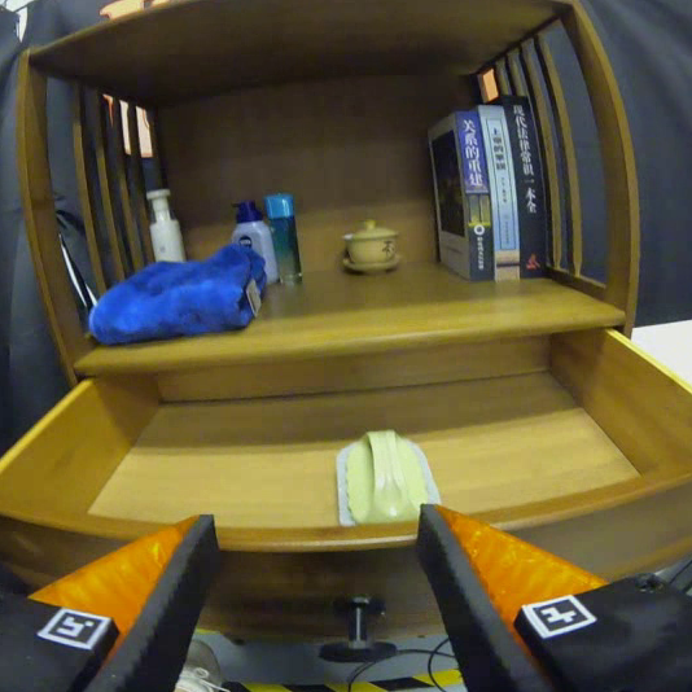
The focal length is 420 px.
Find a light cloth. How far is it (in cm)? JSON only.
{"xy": [385, 477], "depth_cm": 31.3}
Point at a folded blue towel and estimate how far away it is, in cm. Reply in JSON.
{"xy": [178, 298], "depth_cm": 39.2}
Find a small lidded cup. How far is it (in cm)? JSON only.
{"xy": [371, 246], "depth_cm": 58.5}
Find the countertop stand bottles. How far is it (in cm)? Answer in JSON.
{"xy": [265, 239], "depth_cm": 59.3}
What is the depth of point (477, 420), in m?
0.411
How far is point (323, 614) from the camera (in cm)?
19.3
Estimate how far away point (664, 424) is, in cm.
25.2
